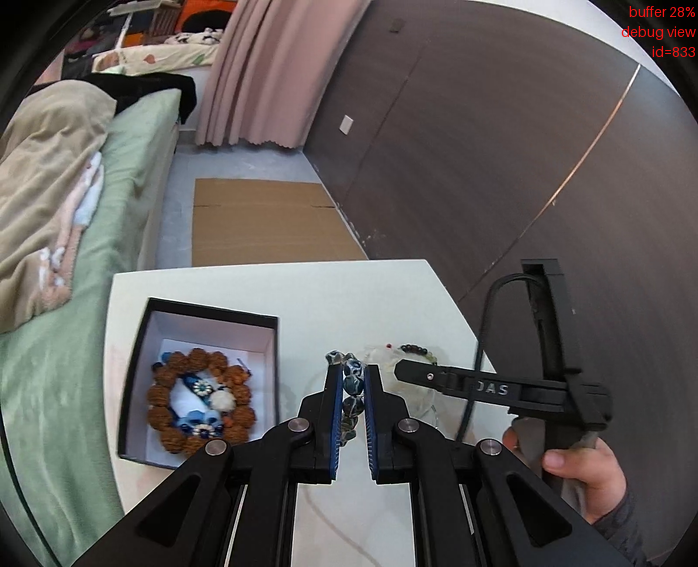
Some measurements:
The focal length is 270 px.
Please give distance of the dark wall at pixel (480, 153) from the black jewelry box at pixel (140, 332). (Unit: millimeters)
I get 842 millimeters.

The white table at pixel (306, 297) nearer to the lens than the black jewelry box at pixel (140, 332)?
no

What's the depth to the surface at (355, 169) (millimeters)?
1128 millimeters or so.

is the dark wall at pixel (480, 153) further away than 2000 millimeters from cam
no

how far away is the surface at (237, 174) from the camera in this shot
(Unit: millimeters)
Its depth is about 1168 millimeters.

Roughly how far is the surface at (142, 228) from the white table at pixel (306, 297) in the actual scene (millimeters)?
roughly 425 millimeters

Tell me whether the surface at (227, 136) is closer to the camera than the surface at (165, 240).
no

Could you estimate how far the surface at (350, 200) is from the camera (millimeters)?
It's roughly 1190 millimeters from the lens.

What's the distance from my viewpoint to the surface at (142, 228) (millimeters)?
It's 414 millimeters away.

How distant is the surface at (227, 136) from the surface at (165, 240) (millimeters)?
It's about 880 millimeters.

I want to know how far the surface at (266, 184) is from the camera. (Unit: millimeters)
Maybe 1199 millimeters.

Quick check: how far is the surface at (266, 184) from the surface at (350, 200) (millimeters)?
Somewhere around 435 millimeters.

